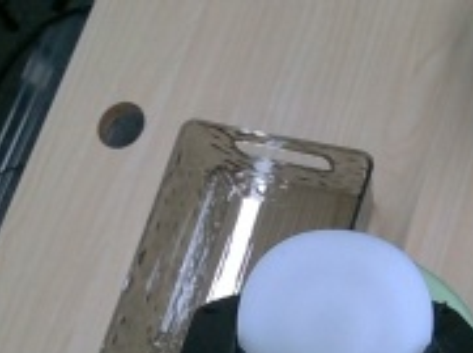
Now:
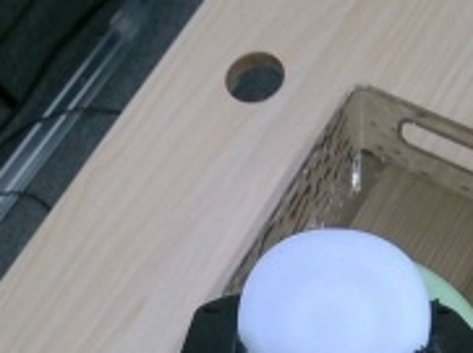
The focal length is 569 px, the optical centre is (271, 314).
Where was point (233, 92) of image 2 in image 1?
[107, 140]
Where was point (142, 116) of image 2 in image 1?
[36, 179]
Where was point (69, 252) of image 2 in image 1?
[1, 308]
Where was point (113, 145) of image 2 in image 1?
[18, 209]
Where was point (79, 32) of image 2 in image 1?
out of view
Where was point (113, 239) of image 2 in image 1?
[35, 288]
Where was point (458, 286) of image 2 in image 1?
hidden
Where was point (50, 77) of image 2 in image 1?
out of view
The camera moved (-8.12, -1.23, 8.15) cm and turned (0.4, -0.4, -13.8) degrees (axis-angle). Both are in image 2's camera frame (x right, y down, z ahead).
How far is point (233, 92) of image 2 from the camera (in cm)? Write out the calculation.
In image 1: (107, 140)
Lens distortion: small
Without the rotation = (107, 140) rotated by (-0.4, 0.4, 13.8) degrees = (157, 111)
Shift in x = 157 - 233 = -76 px
Pixels from centre = 157 - 271 = -114 px
Depth = (focal length * move right - pixels from centre * move ahead) / shift = (569 * (-8.12) - (-114) * 8.15) / (-76) = (-4620.28 - (-929.1)) / (-76) = -3691.18 / (-76) = 48.6 cm
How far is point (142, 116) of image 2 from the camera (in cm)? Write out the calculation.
In image 1: (36, 179)
Lens distortion: small
Without the rotation = (36, 179) rotated by (-0.4, 0.4, 13.8) degrees = (79, 132)
Shift in x = 79 - 142 = -63 px
Pixels from centre = 79 - 271 = -192 px
Depth = (focal length * move right - pixels from centre * move ahead) / shift = (569 * (-8.12) - (-192) * 8.15) / (-63) = (-4620.28 - (-1564.8)) / (-63) = -3055.48 / (-63) = 48.5 cm
